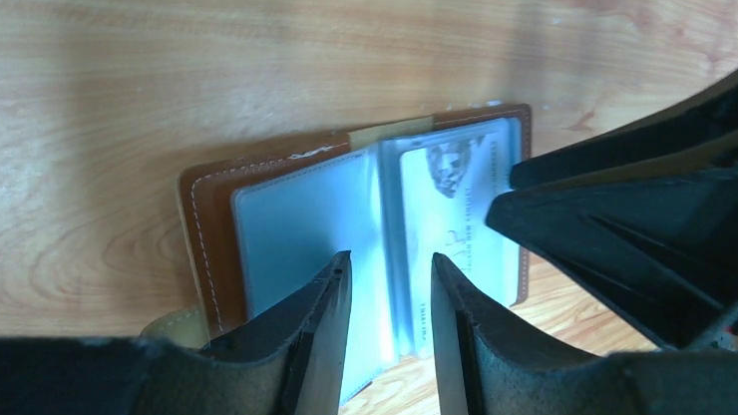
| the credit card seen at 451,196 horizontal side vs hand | right |
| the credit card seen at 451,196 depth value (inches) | 7 |
